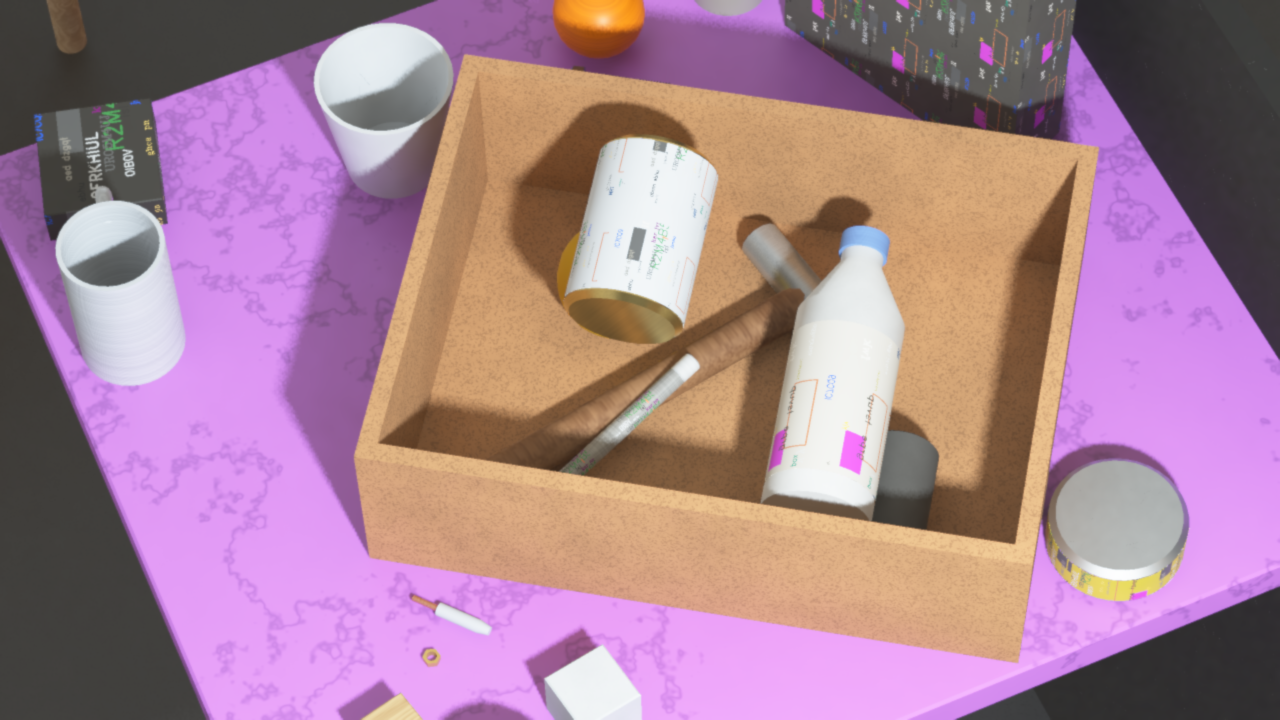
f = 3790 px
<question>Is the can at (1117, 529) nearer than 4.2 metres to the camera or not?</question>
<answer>Yes.</answer>
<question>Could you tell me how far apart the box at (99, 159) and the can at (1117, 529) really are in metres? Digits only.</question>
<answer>0.70</answer>
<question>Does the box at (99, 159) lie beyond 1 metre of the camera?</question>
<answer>Yes.</answer>
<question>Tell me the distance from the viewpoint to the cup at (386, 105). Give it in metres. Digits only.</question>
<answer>2.48</answer>
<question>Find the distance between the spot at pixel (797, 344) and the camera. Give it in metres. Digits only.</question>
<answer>2.29</answer>
